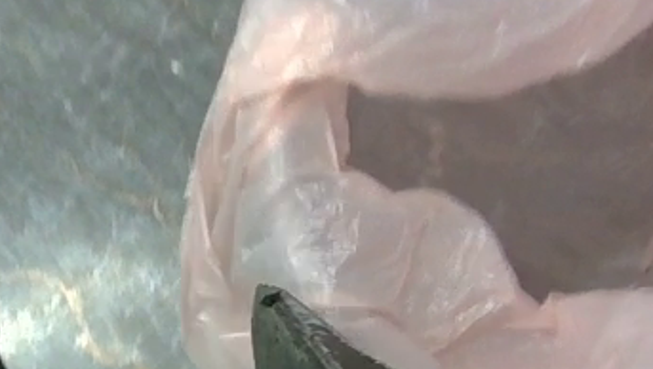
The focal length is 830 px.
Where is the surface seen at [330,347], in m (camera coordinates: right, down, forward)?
(0.000, 0.022, 0.115)

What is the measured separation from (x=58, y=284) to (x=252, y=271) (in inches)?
11.21

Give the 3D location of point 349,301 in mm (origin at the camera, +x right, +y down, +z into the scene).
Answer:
(4, 22, 162)

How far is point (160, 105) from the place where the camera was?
0.46 metres

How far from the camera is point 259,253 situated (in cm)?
16.5

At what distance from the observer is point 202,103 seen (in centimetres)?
45.7

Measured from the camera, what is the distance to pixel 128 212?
0.43 m

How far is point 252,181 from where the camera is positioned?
0.549ft

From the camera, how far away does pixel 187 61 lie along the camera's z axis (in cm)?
46.4

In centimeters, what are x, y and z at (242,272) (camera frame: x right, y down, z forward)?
(-1.7, 1.8, 16.9)

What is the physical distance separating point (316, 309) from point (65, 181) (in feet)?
1.02

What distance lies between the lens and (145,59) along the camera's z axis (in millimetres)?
462

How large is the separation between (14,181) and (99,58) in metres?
0.09

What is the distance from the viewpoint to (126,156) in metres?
0.44

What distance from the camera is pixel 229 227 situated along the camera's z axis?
170 mm

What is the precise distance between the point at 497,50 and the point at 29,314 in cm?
31.0
